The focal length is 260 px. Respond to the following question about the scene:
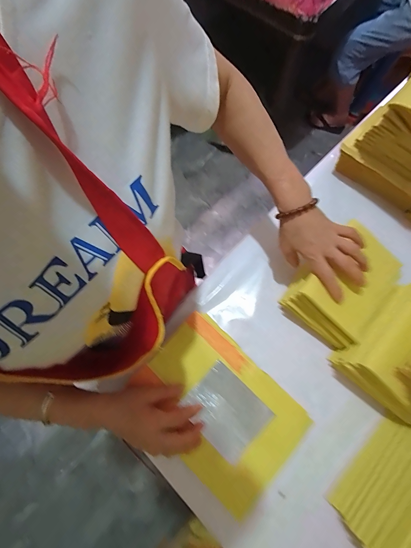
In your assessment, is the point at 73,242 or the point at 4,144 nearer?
the point at 4,144

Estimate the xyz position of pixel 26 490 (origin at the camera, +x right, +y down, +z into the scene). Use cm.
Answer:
(-80.6, 97.5, 118.2)

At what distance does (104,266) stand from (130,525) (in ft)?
4.719

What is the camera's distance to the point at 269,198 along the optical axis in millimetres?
1524

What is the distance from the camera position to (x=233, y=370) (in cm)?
37.8

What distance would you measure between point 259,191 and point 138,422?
145.3 cm

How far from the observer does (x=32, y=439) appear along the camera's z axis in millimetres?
1211

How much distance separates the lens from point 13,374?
20.1cm

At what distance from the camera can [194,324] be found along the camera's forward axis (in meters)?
0.403

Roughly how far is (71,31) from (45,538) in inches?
66.25

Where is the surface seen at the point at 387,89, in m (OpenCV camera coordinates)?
(0.973, -0.985, 1.405)

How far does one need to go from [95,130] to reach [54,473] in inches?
60.82

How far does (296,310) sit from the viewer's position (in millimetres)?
414

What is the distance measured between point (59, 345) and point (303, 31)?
1.311m

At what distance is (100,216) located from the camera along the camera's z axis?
0.184 m

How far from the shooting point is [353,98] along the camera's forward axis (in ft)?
5.179

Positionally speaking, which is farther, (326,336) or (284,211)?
(326,336)

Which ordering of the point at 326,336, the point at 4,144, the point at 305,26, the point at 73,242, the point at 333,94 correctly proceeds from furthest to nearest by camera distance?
the point at 333,94
the point at 305,26
the point at 326,336
the point at 73,242
the point at 4,144

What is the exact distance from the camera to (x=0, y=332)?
0.169 metres

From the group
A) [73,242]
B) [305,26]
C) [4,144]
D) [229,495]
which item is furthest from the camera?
[305,26]

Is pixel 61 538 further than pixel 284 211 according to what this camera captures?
Yes

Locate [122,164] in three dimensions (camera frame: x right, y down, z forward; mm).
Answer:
(-59, -78, 186)

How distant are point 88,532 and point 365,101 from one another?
2599 millimetres
